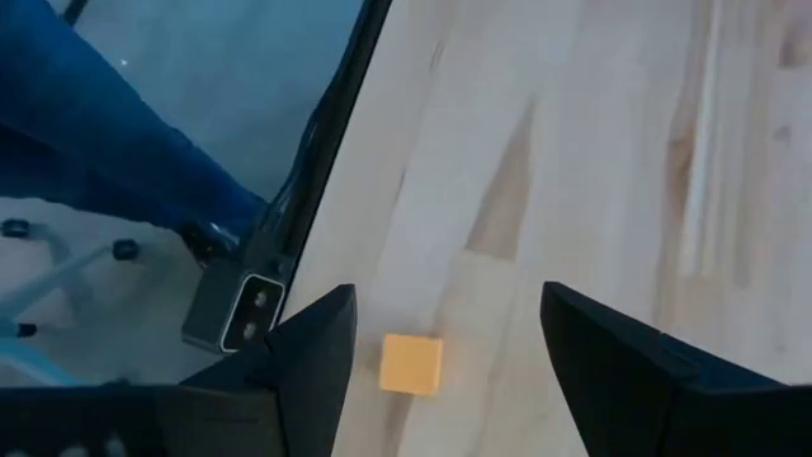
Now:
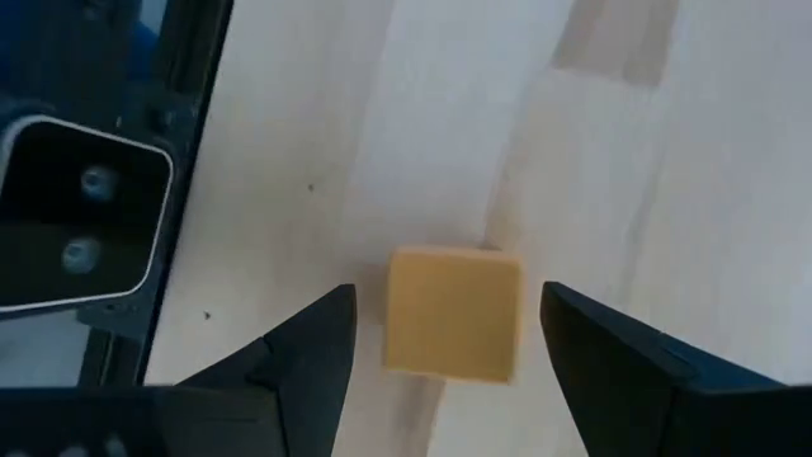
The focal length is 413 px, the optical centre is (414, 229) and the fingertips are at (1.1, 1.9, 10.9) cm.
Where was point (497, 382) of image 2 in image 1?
[429, 394]
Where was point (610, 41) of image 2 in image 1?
[491, 239]
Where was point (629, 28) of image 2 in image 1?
[500, 233]
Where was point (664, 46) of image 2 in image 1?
[515, 242]
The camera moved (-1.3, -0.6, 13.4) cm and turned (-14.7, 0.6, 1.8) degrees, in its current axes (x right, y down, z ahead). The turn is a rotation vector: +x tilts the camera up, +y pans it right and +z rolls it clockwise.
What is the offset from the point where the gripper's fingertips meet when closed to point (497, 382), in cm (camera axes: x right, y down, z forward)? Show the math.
Same point in image 1: (429, 394)
Lens distortion: small
Without the rotation = (429, 394) rotated by (14.7, -0.6, -1.8) degrees = (427, 280)
Shift in y = 280 - 382 = -102 px
Pixels from centre = 280 - 229 = 51 px
Depth = (focal length · move down - pixels from centre · move ahead) / shift = (413 · (-0.6) - 51 · 13.4) / (-102) = (-247.8 - 683.4) / (-102) = -931.2 / (-102) = 9.1 cm
Right of the camera = (x - centre x) · depth / focal length = (497 - 414) · 9.1 / 413 = 1.8 cm
Down from the camera = (y - centre y) · depth / focal length = (382 - 229) · 9.1 / 413 = 3.4 cm
Offset = (right, down, depth) - fingertips = (1.8, 3.4, 9.1) - (1.1, 1.9, 10.9) = (0.7, 1.5, -1.8) cm
Between the fingers? yes
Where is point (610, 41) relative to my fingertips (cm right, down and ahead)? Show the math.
Same point in image 1: (491, 239)
Lens distortion: small
Without the rotation = (491, 239) rotated by (14.7, -0.6, -1.8) degrees = (487, 129)
Shift in x = 487 - 610 = -123 px
Pixels from centre = 487 - 414 = 73 px
Depth = (focal length · move right - pixels from centre · move ahead) / shift = (413 · (-1.3) - 73 · 13.4) / (-123) = (-536.9 - 978.2) / (-123) = -1515.1 / (-123) = 12.3 cm
Right of the camera = (x - centre x) · depth / focal length = (610 - 414) · 12.3 / 413 = 5.8 cm
Down from the camera = (y - centre y) · depth / focal length = (41 - 229) · 12.3 / 413 = -5.6 cm
Offset = (right, down, depth) - fingertips = (5.8, -5.6, 12.3) - (1.1, 1.9, 10.9) = (4.7, -7.5, 1.4) cm
Between the fingers? no
